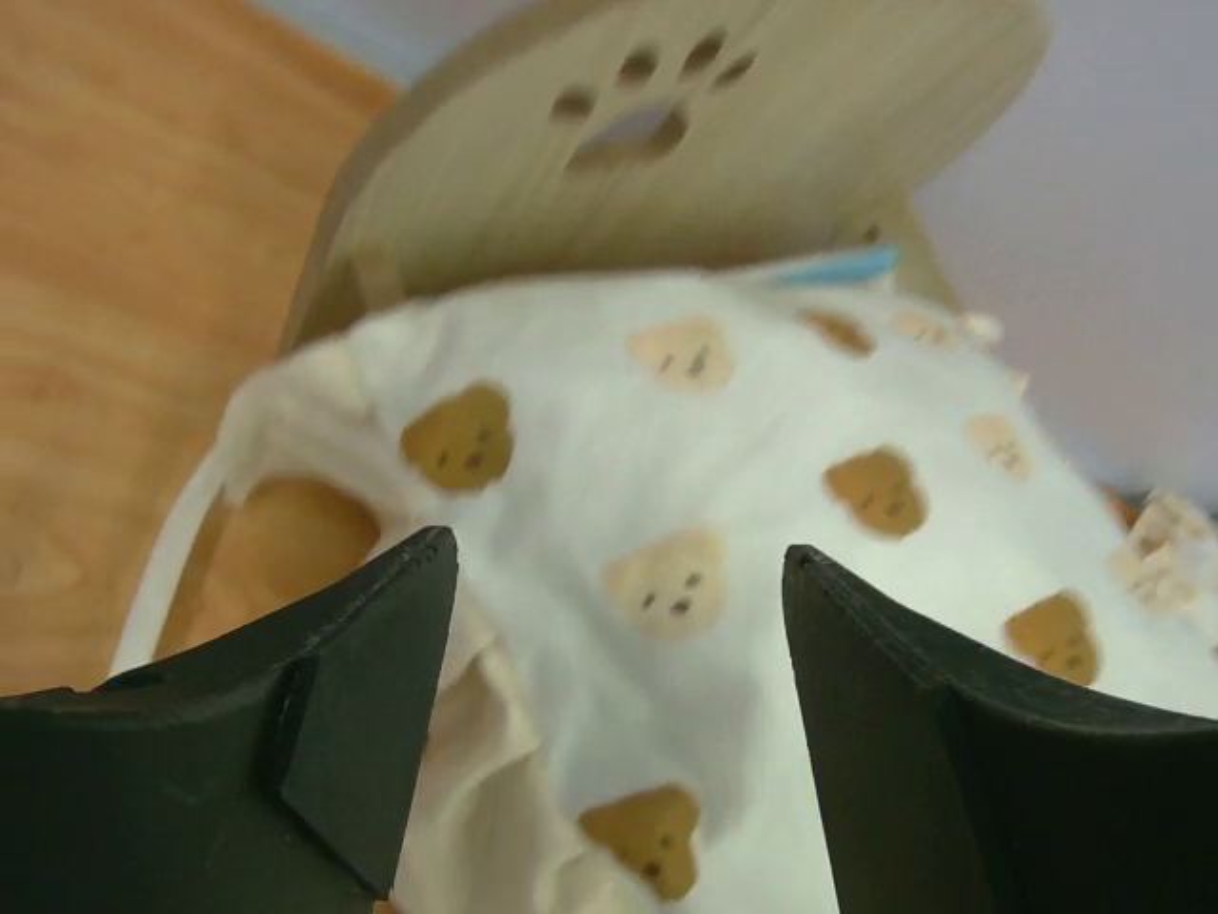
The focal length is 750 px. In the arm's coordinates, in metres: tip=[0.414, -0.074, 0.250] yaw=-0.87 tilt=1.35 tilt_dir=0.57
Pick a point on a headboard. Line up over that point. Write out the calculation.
Headboard: at (648, 115)
Going straight down, the gripper lands at: (353, 692)
Gap right in the picture ≈ 0.034 m
Gap up in the picture ≈ 0.194 m
Picture right, in the arm's axes = (cos(yaw), sin(yaw)) = (cos(-0.87), sin(-0.87)) = (0.645, -0.764)
Picture up, in the arm's axes = (-sin(yaw), cos(yaw)) = (0.764, 0.645)
Move = gap right × picture right + gap up × picture up = 0.034 × (0.645, -0.764) + 0.194 × (0.764, 0.645) = (0.170, 0.099) m
Goal = tip + move = (0.414, -0.074) + (0.170, 0.099) = (0.584, 0.025) m
Distance to move = √(0.170² + 0.099²) = 0.197 m
Lined up to begin with (within 0.02 m)? 0.197 ≥ 0.02, so no
